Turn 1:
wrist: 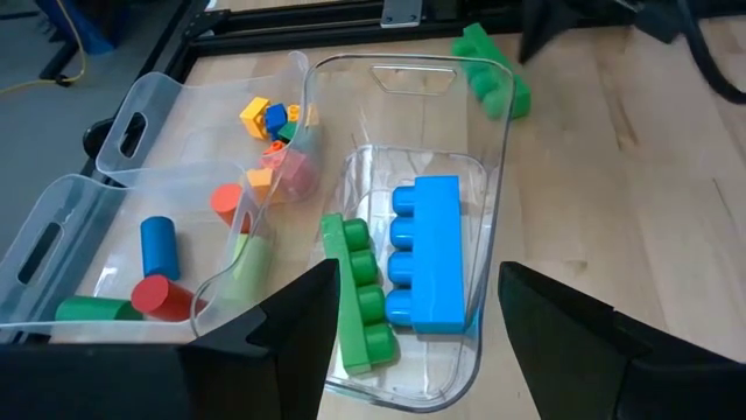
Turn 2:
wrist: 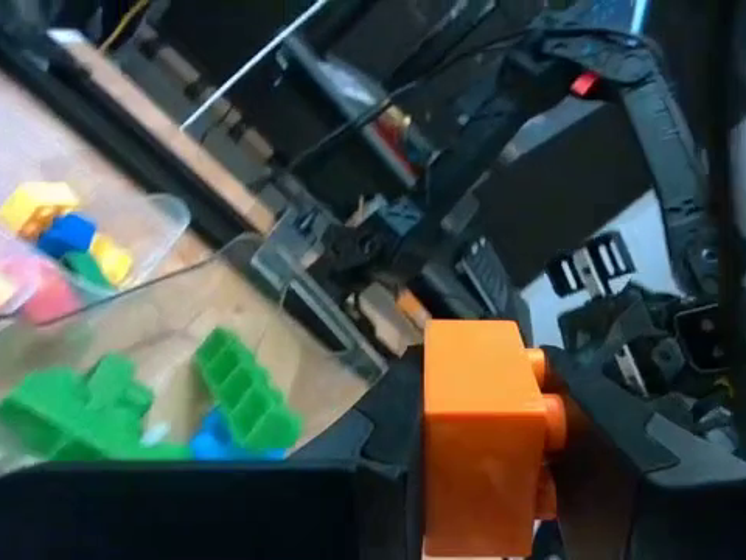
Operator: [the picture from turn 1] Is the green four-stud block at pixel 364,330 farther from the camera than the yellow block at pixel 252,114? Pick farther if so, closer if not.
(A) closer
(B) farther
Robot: A
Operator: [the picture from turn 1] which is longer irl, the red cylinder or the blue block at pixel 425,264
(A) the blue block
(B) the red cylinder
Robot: A
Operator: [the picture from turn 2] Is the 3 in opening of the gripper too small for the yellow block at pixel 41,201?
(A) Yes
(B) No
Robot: B
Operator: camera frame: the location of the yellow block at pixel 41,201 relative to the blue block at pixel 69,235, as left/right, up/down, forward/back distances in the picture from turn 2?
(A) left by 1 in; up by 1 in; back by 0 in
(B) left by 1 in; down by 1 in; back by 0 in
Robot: A
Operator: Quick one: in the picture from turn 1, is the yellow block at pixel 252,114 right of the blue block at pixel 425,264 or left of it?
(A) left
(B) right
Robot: A
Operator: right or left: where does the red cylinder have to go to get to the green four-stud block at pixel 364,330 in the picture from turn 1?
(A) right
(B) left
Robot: A
